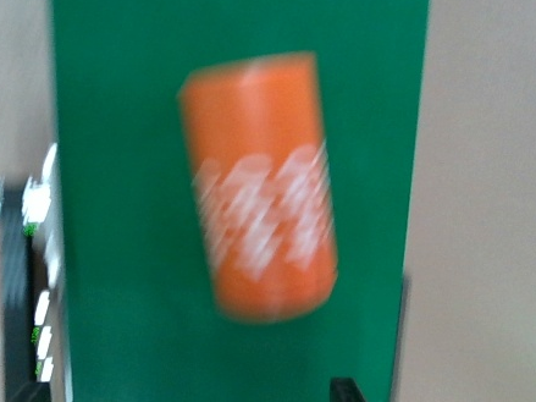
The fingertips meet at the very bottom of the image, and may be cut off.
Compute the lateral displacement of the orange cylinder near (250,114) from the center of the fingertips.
It's 0.8 inches to the right.

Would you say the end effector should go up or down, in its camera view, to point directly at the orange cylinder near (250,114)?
Up, toward the orange cylinder near (250,114).

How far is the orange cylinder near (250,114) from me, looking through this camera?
I'd estimate 6.3 inches.

